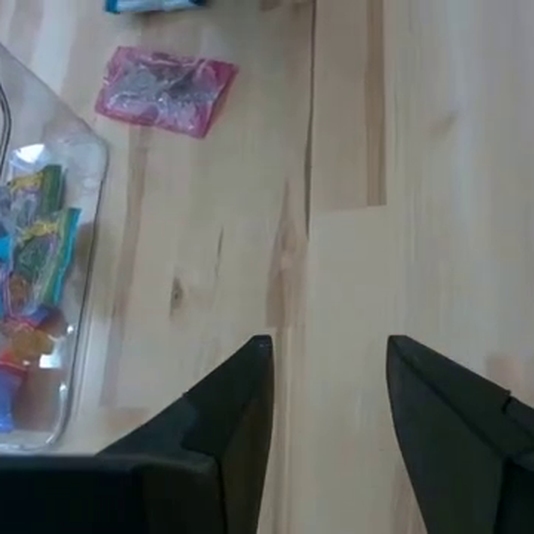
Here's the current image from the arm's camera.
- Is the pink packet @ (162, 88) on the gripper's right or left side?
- left
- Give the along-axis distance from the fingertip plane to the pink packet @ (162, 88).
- about 27.1 cm
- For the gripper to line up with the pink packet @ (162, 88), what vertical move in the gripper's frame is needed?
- 6.2 cm up
